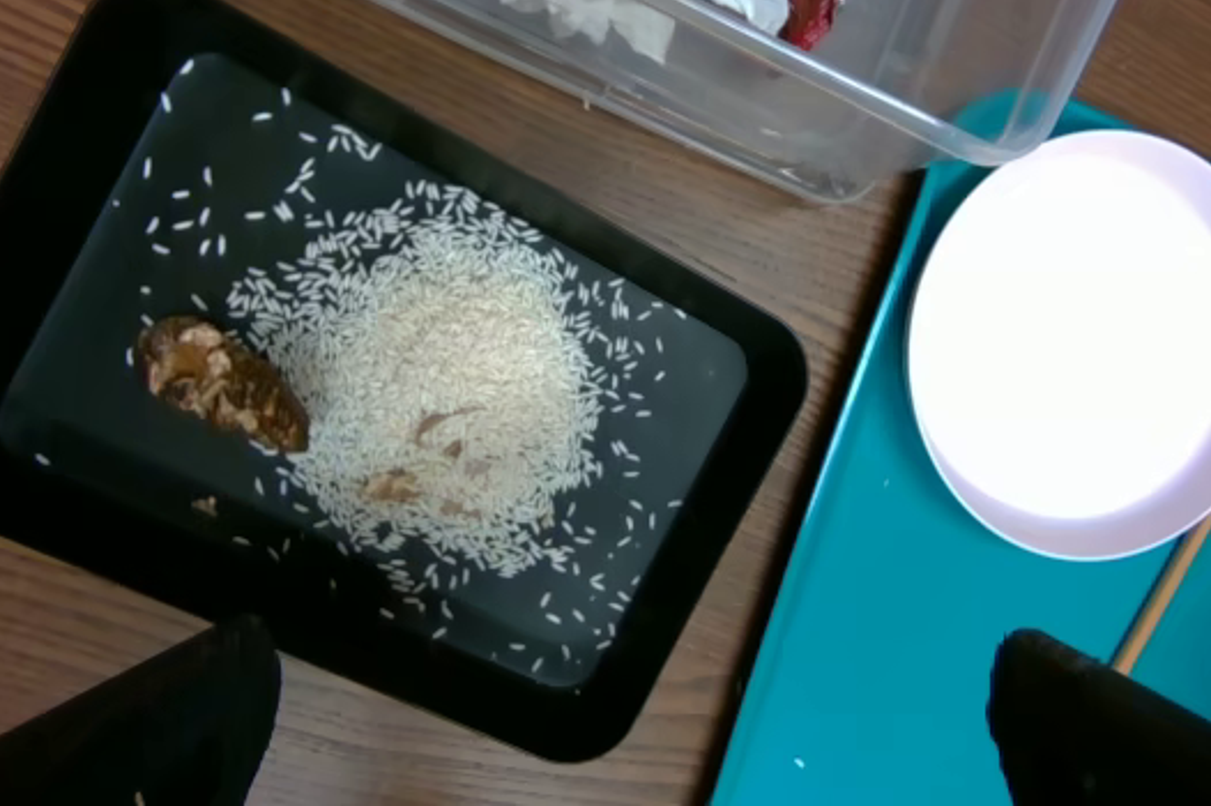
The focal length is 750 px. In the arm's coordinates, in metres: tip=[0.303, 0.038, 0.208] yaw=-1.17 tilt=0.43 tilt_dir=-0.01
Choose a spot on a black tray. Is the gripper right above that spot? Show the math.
Black tray: pixel (19, 383)
Spot straight below the gripper: (541, 443)
Error right in the picture ≈ -0.189 m
Error up in the picture ≈ 0.023 m
Picture right, in the arm's axes = (cos(yaw), sin(yaw)) = (cos(-1.17), sin(-1.17)) = (0.390, -0.921)
Picture up, in the arm's axes = (-sin(yaw), cos(yaw)) = (0.921, 0.390)
Move = error right · picture right + error up · picture up = -0.189 · (0.390, -0.921) + 0.023 · (0.921, 0.390) = (-0.053, 0.183) m
Target = tip + move = (0.303, 0.038) + (-0.053, 0.183) = (0.250, 0.221) m
Distance to move = √((-0.053)² + 0.183²) = 0.191 m
Lined up (within 0.02 m)? 0.191 ≥ 0.02, so no
